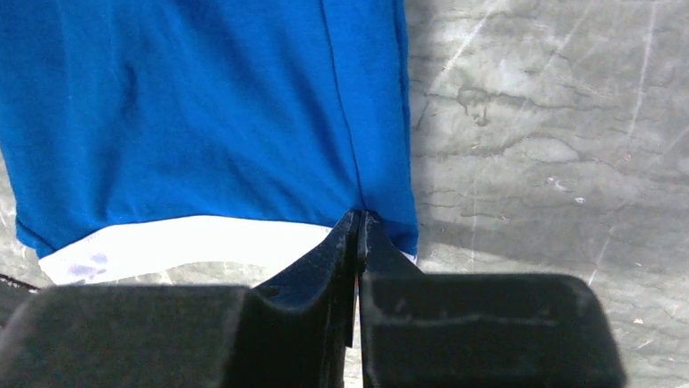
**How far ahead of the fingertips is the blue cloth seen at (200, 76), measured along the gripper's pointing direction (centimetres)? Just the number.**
2.9

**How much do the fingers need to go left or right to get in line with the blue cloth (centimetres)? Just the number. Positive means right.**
-5.6

